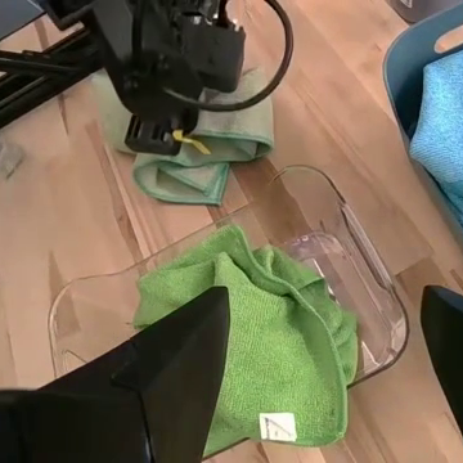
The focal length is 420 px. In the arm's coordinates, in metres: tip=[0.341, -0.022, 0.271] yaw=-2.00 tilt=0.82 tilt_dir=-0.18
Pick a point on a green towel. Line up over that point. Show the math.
Green towel: at (293, 342)
Spot straight below the gripper: (391, 384)
Offset right in the picture ≈ -0.062 m
Offset up in the picture ≈ 0.023 m
Picture right, in the arm's axes = (cos(yaw), sin(yaw)) = (cos(-2.00), sin(-2.00)) = (-0.416, -0.909)
Picture up, in the arm's axes = (-sin(yaw), cos(yaw)) = (0.909, -0.416)
Move = offset right · picture right + offset up · picture up = -0.062 · (-0.416, -0.909) + 0.023 · (0.909, -0.416) = (0.047, 0.047) m
Target = tip + move = (0.341, -0.022) + (0.047, 0.047) = (0.388, 0.025) m
Length of the move = √(0.047² + 0.047²) = 0.066 m
Lined up before moving (within 0.02 m)? 0.066 ≥ 0.02, so no
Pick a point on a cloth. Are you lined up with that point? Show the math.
Cloth: at (183, 179)
Spot straight below the gripper: (391, 384)
Offset right in the picture ≈ -0.209 m
Offset up in the picture ≈ 0.222 m
Picture right, in the arm's axes = (cos(yaw), sin(yaw)) = (cos(-2.00), sin(-2.00)) = (-0.416, -0.909)
Picture up, in the arm's axes = (-sin(yaw), cos(yaw)) = (0.909, -0.416)
Move = offset right · picture right + offset up · picture up = -0.209 · (-0.416, -0.909) + 0.222 · (0.909, -0.416) = (0.289, 0.098) m
Target = tip + move = (0.341, -0.022) + (0.289, 0.098) = (0.630, 0.076) m
Length of the move = √(0.289² + 0.098²) = 0.305 m
Lined up (within 0.02 m)? 0.305 ≥ 0.02, so no
